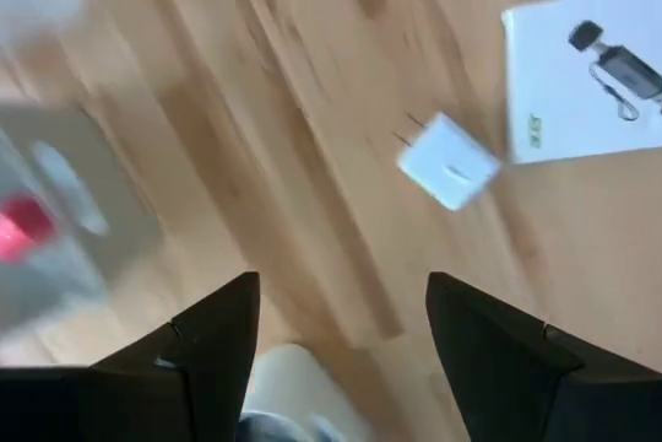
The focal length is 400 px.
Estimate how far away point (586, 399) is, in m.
0.054
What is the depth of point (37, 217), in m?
0.289
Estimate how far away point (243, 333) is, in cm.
8.5
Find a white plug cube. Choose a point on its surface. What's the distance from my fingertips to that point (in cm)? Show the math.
Where the fingertips would meet: at (353, 293), depth ≈ 11.0 cm
White plug cube: at (445, 160), depth ≈ 22.3 cm
Forward = object depth - fingertip depth = 22.3 - 11.0 = 11.3 cm
Right of the fingertips ≈ 6.2 cm
Down from the fingertips ≈ -5.5 cm
Distance = √(forward² + right² + down²) = √(11.3² + 6.2² + (-5.5)²) = 14.0 cm
